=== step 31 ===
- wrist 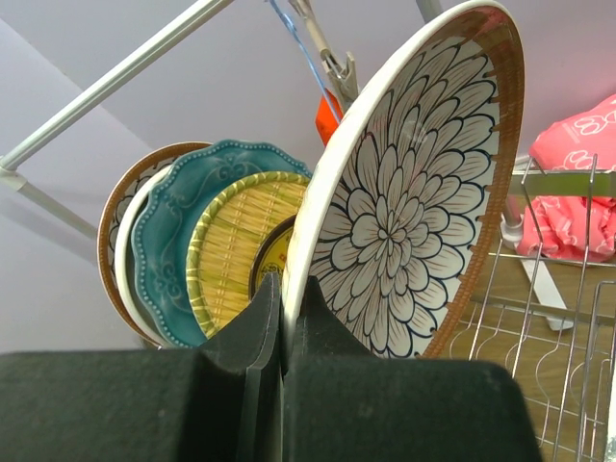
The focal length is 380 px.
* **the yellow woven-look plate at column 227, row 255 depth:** 31 centimetres
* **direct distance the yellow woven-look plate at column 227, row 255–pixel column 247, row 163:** 9 centimetres
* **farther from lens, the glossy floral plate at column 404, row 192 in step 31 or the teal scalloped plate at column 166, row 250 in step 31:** the teal scalloped plate
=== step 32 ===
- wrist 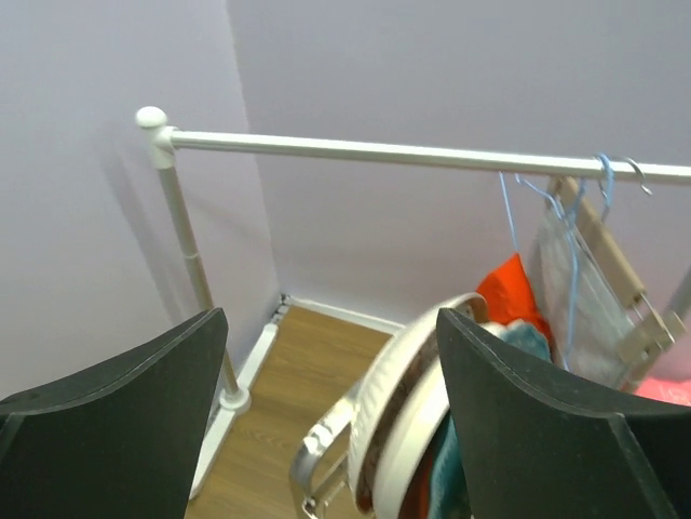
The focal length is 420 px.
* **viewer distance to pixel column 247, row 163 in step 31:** 35 centimetres
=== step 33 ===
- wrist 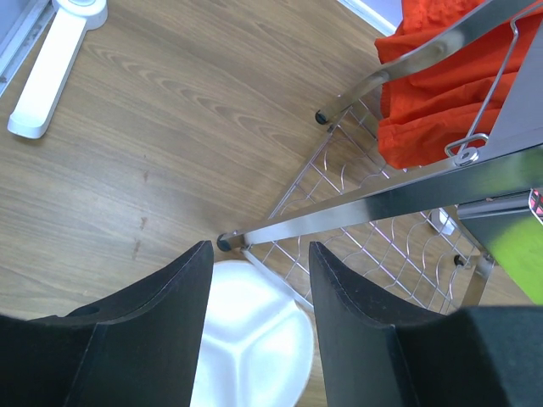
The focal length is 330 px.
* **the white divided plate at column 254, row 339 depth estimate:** 41 centimetres
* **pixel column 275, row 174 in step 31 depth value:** 34 centimetres
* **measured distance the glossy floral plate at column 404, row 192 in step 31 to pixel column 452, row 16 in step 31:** 9 centimetres
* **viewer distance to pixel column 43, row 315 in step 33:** 35 centimetres
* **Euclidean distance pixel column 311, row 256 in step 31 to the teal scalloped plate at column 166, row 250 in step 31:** 23 centimetres
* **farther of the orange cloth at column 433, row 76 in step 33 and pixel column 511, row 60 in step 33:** the orange cloth at column 433, row 76 in step 33
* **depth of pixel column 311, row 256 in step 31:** 10 centimetres
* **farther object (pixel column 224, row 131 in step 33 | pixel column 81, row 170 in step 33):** pixel column 224, row 131 in step 33
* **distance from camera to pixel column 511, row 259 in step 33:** 14 centimetres
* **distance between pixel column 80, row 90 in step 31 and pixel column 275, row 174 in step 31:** 66 centimetres
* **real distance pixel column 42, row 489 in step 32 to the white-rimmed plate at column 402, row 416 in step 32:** 24 centimetres
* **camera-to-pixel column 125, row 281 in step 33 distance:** 39 centimetres
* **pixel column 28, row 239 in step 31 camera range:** 62 centimetres
